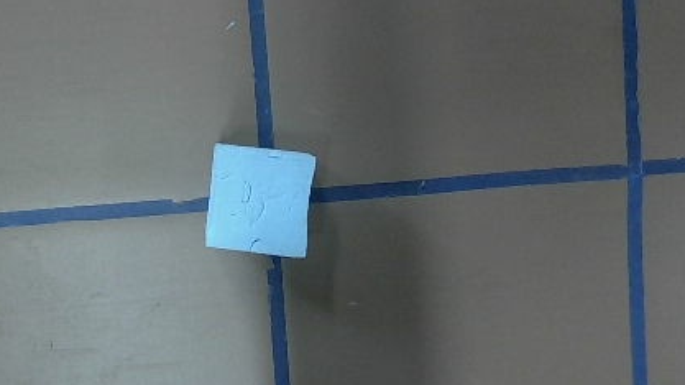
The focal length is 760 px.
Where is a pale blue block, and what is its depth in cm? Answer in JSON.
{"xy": [258, 185], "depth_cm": 45.6}
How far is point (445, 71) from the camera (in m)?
0.507
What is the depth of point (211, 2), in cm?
50.6
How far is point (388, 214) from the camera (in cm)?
51.5
